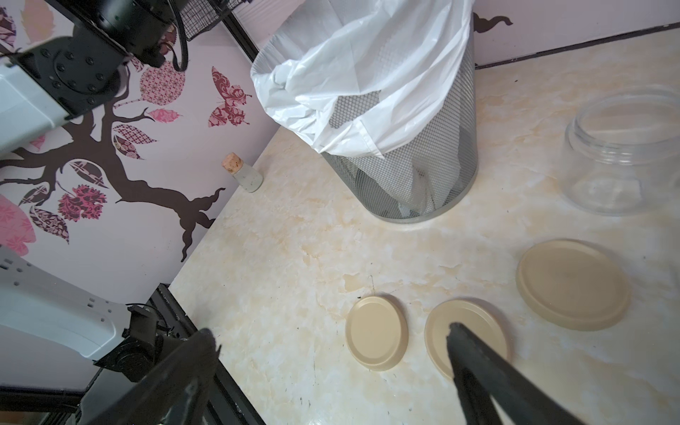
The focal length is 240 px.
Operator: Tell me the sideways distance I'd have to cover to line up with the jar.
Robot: 286 mm to the right
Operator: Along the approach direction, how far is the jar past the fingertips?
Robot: about 169 mm
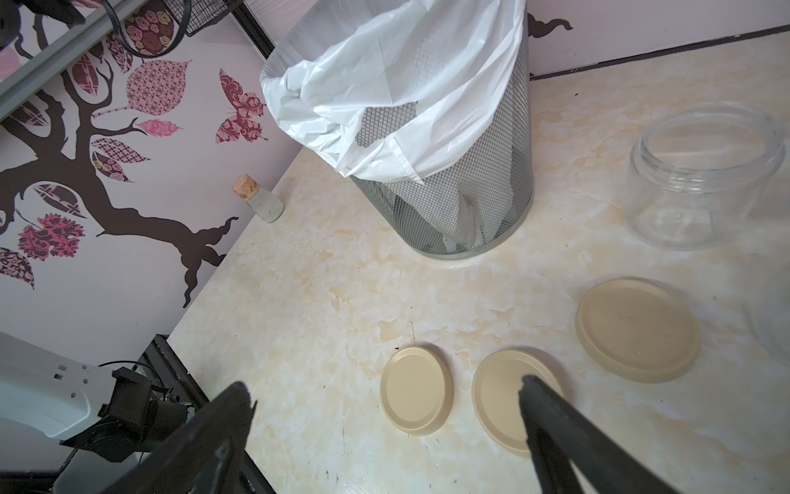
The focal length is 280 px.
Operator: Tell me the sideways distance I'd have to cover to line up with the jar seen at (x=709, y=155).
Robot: 275 mm to the right
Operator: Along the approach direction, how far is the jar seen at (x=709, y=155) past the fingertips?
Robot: about 179 mm
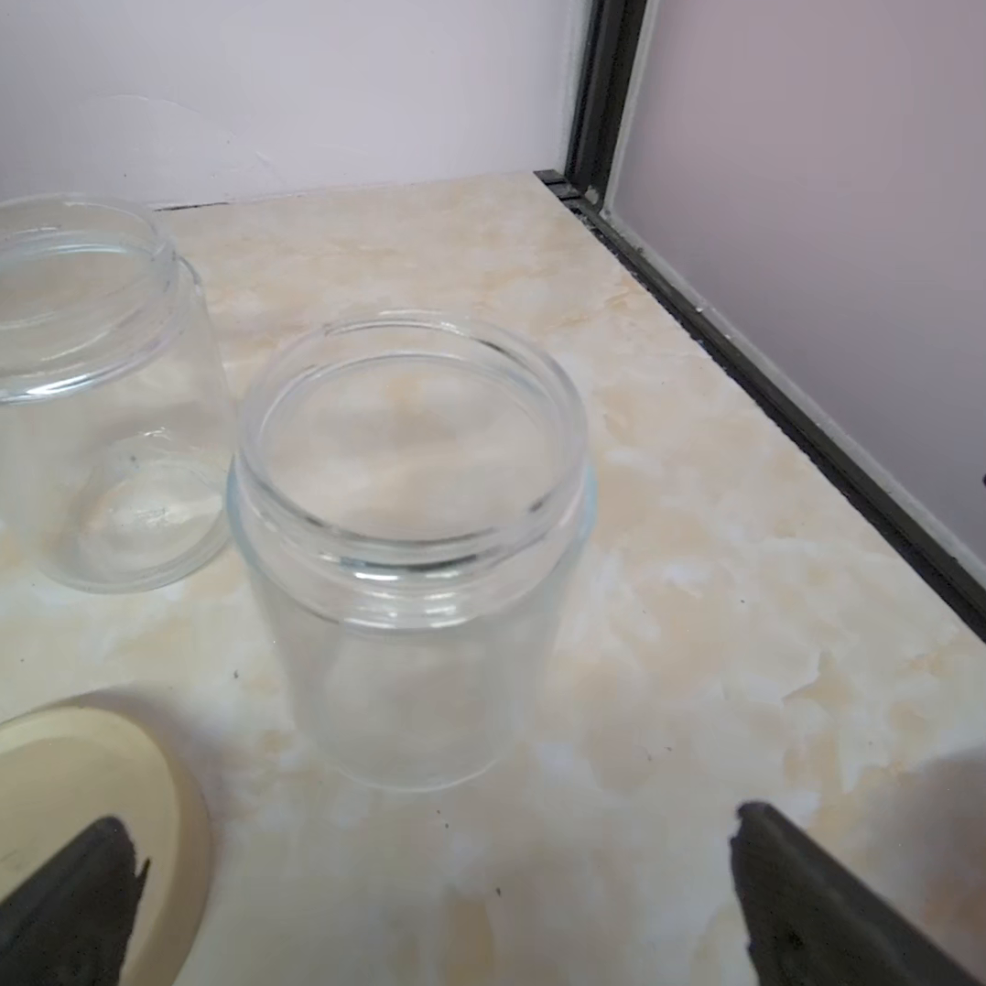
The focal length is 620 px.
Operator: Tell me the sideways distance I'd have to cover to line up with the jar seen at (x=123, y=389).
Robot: 93 mm to the left
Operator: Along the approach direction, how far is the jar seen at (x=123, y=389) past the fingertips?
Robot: about 111 mm
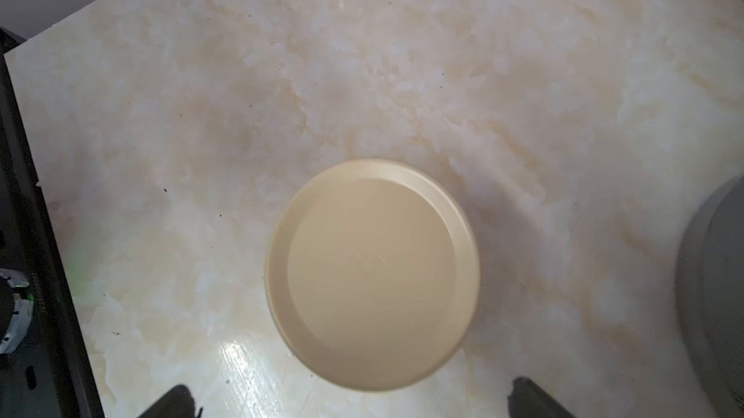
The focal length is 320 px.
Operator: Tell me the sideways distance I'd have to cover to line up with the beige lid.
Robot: 6 mm to the right
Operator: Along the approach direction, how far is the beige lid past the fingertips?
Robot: about 33 mm
